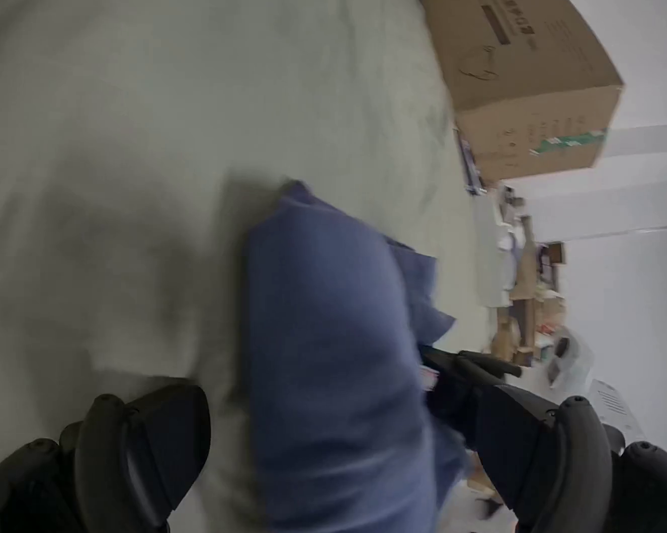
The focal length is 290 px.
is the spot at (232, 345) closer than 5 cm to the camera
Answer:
no
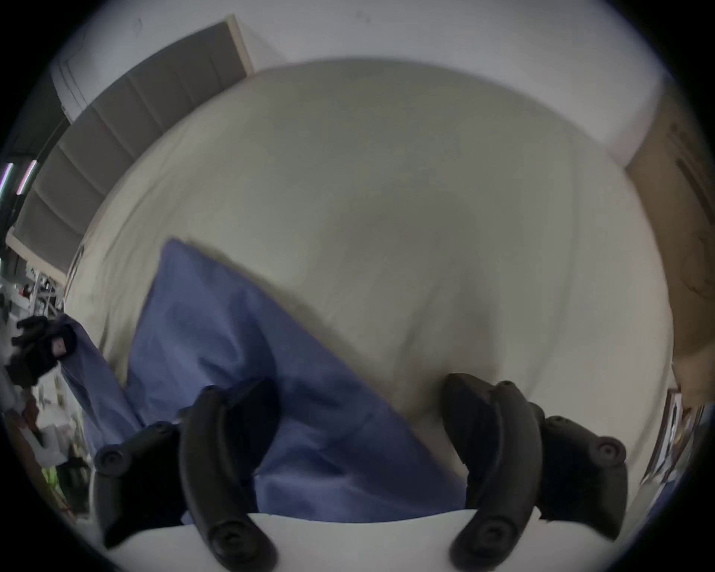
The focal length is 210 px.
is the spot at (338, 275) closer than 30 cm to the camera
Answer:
yes
